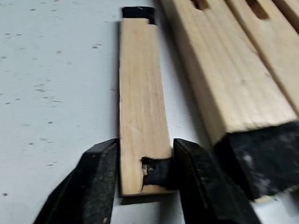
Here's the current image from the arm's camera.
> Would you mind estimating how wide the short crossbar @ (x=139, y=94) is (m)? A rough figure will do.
0.03 m
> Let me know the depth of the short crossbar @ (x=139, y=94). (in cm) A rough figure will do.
10 cm
